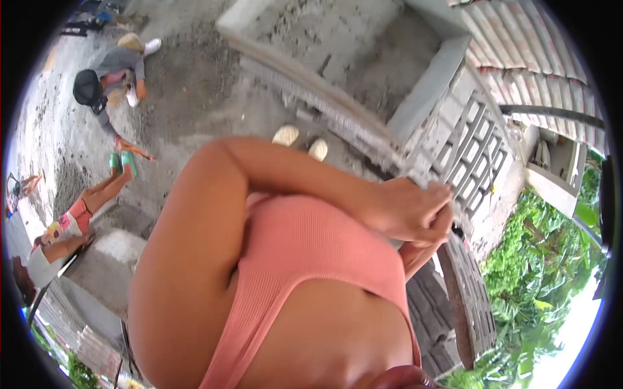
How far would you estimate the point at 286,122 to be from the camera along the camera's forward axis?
1.155 m

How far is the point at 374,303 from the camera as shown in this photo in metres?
0.191

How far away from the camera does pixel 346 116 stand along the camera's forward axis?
44.0 centimetres

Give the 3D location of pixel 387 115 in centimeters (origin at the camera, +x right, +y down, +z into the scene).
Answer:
(19.9, -23.3, 45.1)

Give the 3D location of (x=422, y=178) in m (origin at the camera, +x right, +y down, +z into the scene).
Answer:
(0.351, -0.086, 0.549)

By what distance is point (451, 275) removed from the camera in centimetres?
35.3

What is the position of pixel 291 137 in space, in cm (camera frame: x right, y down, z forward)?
(-11.9, -42.2, 117.8)

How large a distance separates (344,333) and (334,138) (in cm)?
127.0

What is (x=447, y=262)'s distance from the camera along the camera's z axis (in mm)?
375

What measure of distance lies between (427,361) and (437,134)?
1.216m

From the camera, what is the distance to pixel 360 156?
4.364 ft

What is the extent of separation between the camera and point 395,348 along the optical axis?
16.6 cm

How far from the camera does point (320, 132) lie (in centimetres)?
123.4

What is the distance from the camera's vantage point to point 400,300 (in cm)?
23.2
